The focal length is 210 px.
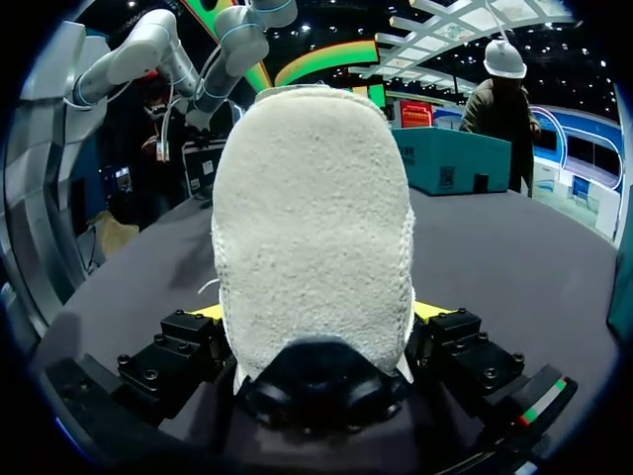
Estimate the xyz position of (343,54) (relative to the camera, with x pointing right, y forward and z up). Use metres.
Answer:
(0.780, 5.396, 5.939)

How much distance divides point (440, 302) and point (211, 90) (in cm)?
65.1

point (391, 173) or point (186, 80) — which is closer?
point (391, 173)

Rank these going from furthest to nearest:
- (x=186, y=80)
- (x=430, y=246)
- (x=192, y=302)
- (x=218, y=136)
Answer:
(x=218, y=136) → (x=186, y=80) → (x=430, y=246) → (x=192, y=302)

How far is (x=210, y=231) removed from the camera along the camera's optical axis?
30.0 centimetres

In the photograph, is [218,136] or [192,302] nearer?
[192,302]

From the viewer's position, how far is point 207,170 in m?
2.087

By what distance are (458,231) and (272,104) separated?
0.272 metres

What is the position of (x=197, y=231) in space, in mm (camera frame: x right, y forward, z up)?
(-204, 304, -6)

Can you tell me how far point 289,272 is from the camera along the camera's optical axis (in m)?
0.055

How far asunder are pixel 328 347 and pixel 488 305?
14.9 cm

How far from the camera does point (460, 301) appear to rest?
13.0 cm

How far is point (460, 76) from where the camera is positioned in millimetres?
4531

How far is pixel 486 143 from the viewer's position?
1.122ft

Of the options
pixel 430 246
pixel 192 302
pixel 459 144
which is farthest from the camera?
pixel 459 144

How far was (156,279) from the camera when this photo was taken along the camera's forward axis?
0.179m

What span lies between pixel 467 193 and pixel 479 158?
88mm

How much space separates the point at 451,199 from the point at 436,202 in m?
0.047

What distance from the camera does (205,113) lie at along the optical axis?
1.694 ft

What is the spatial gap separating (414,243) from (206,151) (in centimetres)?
245.5

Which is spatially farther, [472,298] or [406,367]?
[472,298]

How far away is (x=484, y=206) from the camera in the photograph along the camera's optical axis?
1.032 ft

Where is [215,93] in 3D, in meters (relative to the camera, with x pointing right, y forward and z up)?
(-0.292, 0.438, 0.370)
